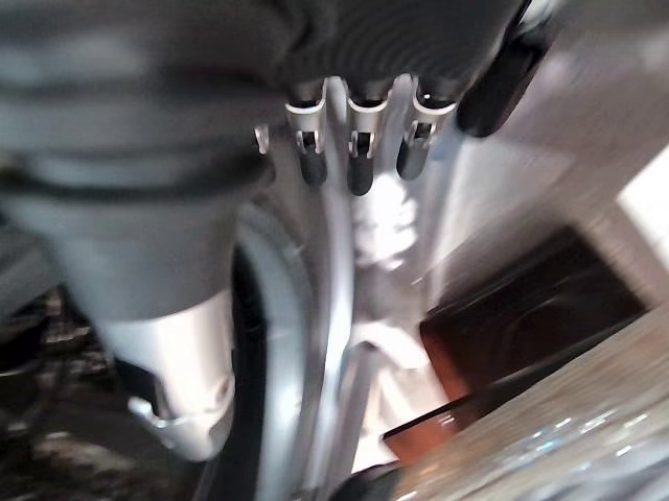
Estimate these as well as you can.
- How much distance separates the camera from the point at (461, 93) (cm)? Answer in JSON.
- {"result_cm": 10.6}
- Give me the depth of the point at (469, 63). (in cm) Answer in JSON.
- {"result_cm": 6.9}
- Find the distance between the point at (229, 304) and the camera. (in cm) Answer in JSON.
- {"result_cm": 8.4}
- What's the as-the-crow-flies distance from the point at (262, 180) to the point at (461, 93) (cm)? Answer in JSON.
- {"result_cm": 7.8}
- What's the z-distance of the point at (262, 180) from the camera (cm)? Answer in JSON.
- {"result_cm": 6.9}
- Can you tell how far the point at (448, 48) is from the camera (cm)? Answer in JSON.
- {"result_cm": 6.5}
